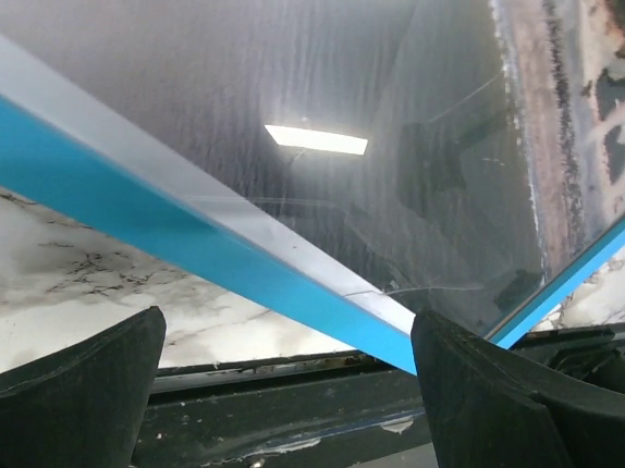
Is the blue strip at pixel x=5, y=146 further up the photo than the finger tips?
yes
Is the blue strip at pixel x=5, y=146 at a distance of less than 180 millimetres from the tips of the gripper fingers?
yes
